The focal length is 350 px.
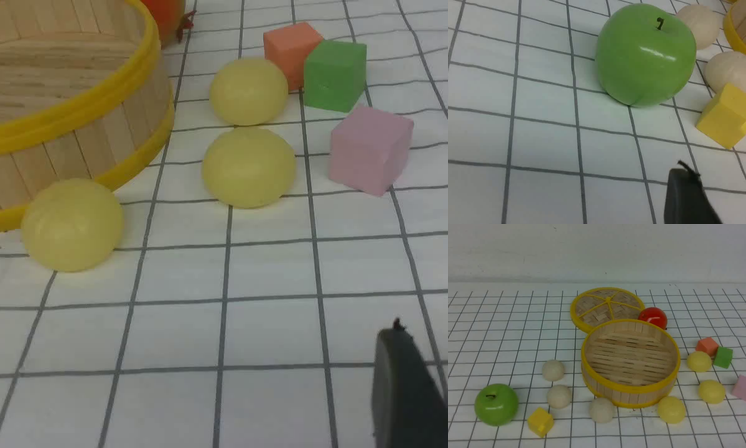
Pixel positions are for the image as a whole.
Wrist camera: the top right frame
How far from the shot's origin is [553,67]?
0.281m

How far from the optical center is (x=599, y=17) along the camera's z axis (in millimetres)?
357

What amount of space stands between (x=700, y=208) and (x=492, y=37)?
0.753ft

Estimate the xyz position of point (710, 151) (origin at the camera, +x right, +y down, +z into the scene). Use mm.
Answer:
(92, 32, 286)

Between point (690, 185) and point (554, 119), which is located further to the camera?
point (554, 119)

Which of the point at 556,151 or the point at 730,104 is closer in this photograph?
the point at 556,151

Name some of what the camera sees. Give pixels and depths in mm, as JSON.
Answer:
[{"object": "cream buns", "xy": [732, 72], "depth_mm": 328}]

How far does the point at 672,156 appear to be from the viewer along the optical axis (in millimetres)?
266

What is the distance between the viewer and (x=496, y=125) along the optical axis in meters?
0.223

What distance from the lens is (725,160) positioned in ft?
0.937

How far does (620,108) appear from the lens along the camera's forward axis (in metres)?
0.280

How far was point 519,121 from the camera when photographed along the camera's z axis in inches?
9.12

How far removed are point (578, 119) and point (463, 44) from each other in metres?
0.103

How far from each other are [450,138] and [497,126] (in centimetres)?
3.0

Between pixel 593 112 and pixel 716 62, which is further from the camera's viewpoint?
pixel 716 62

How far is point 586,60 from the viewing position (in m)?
0.303

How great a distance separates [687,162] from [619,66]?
9.0 centimetres

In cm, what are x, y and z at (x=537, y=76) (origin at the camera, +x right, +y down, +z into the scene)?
(-4.5, -2.7, 26.7)
